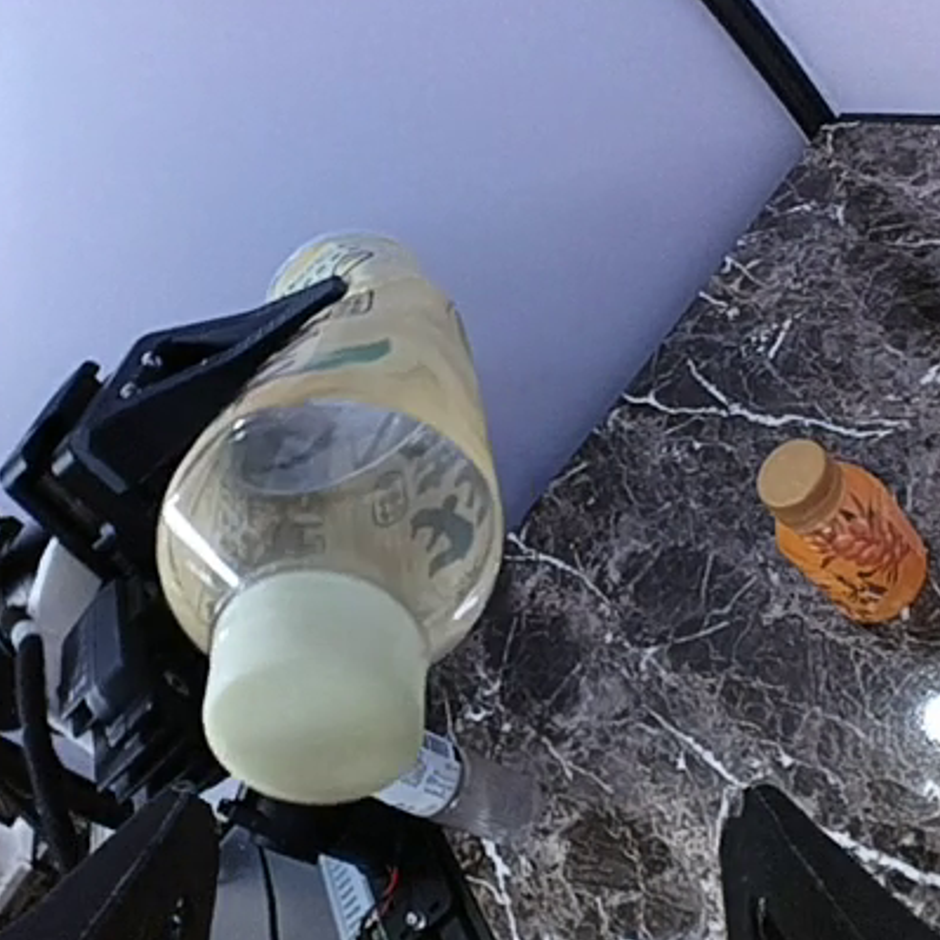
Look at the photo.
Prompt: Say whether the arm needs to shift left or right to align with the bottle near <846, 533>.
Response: right

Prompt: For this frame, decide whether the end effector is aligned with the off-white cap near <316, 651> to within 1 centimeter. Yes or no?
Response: no

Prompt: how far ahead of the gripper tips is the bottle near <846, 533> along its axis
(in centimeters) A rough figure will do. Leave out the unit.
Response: 24

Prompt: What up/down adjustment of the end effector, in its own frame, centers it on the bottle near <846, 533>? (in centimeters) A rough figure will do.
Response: 11 down

